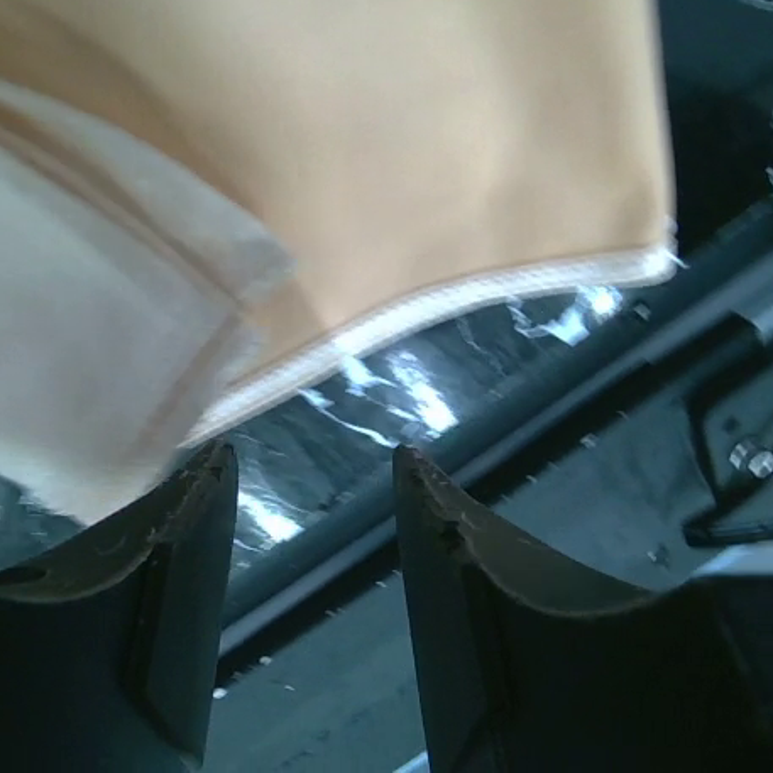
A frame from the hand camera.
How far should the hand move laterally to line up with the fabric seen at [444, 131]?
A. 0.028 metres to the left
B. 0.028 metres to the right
B
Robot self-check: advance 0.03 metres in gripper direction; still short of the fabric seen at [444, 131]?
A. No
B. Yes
B
